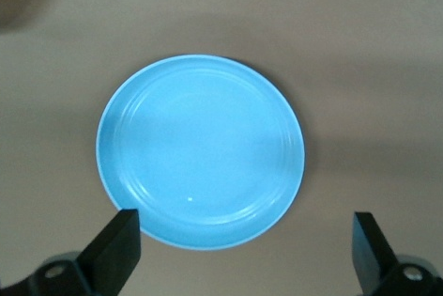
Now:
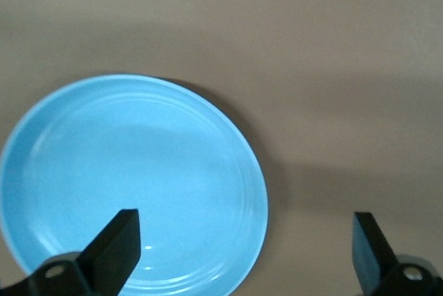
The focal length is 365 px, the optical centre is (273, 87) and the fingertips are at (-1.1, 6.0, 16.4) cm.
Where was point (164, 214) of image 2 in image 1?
[220, 164]
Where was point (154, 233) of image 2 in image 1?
[212, 179]
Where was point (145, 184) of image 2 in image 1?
[205, 141]
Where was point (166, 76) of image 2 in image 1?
[221, 54]
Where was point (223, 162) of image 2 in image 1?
[267, 122]
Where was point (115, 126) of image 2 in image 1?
[181, 96]
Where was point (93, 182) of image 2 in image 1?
[165, 141]
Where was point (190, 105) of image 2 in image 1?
[240, 77]
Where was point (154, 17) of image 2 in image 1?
[207, 9]
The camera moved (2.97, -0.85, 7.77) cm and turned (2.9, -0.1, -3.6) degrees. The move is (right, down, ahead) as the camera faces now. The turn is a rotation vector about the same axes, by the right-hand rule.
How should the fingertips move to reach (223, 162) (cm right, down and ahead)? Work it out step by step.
Same point in image 1: (267, 122)
Lens distortion: small
Corrected for the turn = (267, 122) rotated by (-2.9, 0.1, 3.6) degrees = (265, 140)
Parallax in x = 265 − 223 = 42 px
Pixels from centre = 265 − 273 = -8 px
Depth = (focal length × move right − pixels from centre × move ahead) / parallax = (365 × 2.97 − (-8) × 7.77) / 42 = (1084.05 − (-62.16)) / 42 = 1146.21 / 42 = 27.3 cm
Right of the camera = (x − centre x) × depth / focal length = (223 − 273) × 27.3 / 365 = -3.7 cm
Down from the camera = (y − centre y) × depth / focal length = (162 − 87) × 27.3 / 365 = 5.6 cm
Offset = (right, down, depth) − fingertips = (-3.7, 5.6, 27.3) − (-1.1, 6.0, 16.4) = (-2.6, -0.4, 10.9) cm
Between the fingers? no
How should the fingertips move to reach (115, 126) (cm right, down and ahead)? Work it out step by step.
Same point in image 1: (181, 96)
Lens distortion: small
Corrected for the turn = (181, 96) rotated by (-2.9, 0.1, 3.6) degrees = (181, 109)
Parallax in x = 181 − 115 = 66 px
Pixels from centre = 181 − 273 = -92 px
Depth = (focal length × move right − pixels from centre × move ahead) / parallax = (365 × 2.97 − (-92) × 7.77) / 66 = (1084.05 − (-714.84)) / 66 = 1798.89 / 66 = 27.3 cm
Right of the camera = (x − centre x) × depth / focal length = (115 − 273) × 27.3 / 365 = -11.8 cm
Down from the camera = (y − centre y) × depth / focal length = (126 − 87) × 27.3 / 365 = 2.9 cm
Offset = (right, down, depth) − fingertips = (-11.8, 2.9, 27.3) − (-1.1, 6.0, 16.4) = (-10.7, -3.1, 10.9) cm
Between the fingers? no
